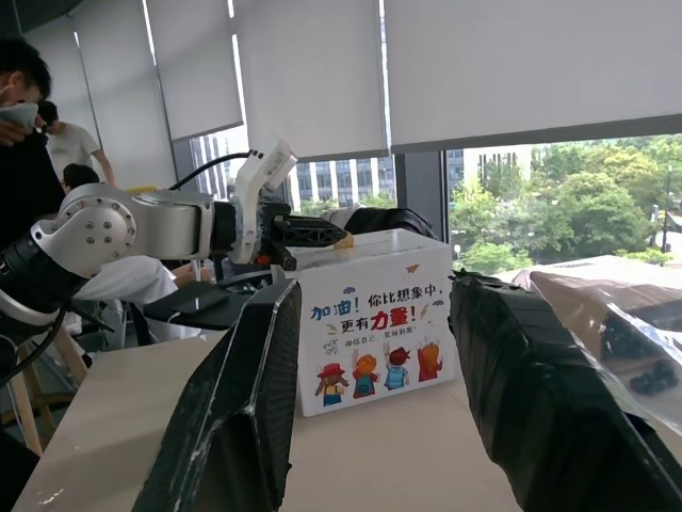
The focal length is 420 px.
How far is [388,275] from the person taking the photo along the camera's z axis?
0.382 meters

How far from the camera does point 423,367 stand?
1.311 ft

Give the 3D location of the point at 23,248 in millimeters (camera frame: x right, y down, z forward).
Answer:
(-234, -7, 316)

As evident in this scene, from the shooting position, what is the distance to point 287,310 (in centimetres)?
8.7

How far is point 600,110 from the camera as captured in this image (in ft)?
2.821

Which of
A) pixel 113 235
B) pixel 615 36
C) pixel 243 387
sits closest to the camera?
pixel 243 387

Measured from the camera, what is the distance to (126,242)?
330 millimetres

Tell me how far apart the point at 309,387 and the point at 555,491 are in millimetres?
338

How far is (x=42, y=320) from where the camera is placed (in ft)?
1.094

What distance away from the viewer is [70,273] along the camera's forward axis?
0.325 m

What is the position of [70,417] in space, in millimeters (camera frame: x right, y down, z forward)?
(-285, 172, 452)

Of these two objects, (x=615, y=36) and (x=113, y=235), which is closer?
(x=113, y=235)

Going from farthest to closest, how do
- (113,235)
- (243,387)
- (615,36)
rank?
(615,36) → (113,235) → (243,387)

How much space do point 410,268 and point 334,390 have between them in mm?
133

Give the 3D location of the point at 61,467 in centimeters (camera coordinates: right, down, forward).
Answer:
(-24.5, 18.7, 37.5)

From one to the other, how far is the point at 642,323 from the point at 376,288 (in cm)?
26.3

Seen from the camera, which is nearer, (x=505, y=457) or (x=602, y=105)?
(x=505, y=457)

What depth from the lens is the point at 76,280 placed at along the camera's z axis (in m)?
0.331

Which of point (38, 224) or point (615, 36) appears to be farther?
point (615, 36)

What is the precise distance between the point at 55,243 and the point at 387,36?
1.139 meters

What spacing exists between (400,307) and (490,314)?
1.027 ft

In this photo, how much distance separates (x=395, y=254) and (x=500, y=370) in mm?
312

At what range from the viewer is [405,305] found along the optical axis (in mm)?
389
